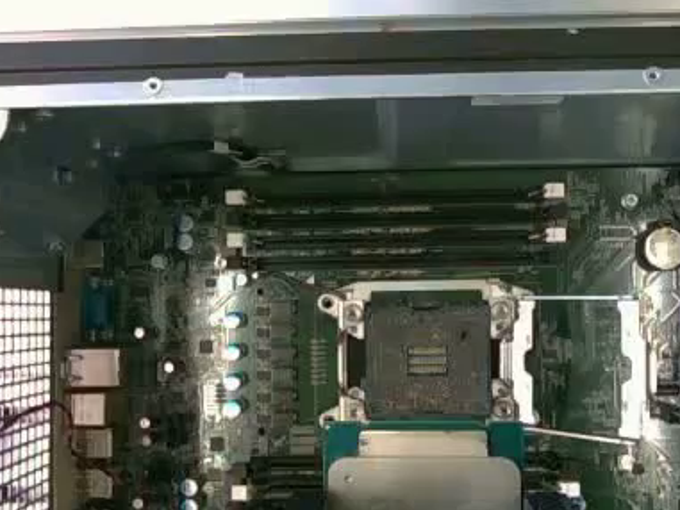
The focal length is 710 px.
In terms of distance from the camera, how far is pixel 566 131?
27.3cm

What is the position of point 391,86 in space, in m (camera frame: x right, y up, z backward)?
(0.014, 0.046, -0.195)

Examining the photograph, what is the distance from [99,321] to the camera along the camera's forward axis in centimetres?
34.0

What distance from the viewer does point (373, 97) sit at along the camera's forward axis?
195 mm

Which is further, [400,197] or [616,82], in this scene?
[400,197]

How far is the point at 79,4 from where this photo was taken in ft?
0.665

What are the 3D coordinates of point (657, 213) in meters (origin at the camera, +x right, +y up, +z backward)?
(0.153, 0.020, -0.331)

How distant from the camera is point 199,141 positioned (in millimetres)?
297

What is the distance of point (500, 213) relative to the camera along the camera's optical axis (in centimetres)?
33.5

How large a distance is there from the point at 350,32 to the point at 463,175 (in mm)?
155

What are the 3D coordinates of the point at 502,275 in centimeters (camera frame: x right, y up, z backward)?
(7.8, -1.0, -33.5)

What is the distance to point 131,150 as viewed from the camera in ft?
0.981

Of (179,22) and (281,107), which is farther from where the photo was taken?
(281,107)

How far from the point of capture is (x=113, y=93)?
0.662ft

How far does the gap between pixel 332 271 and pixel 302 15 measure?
161 millimetres

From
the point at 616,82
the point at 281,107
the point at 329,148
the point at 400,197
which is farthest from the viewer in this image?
the point at 400,197

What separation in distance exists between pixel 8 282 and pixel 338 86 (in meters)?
0.163

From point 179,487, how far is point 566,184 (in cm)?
23.2

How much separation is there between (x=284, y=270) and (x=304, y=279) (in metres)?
0.010

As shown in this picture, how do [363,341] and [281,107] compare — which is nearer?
[281,107]

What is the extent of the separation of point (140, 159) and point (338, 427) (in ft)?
0.633

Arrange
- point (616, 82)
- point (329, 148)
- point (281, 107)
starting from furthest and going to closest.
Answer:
point (329, 148) → point (281, 107) → point (616, 82)

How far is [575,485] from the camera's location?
1.015ft
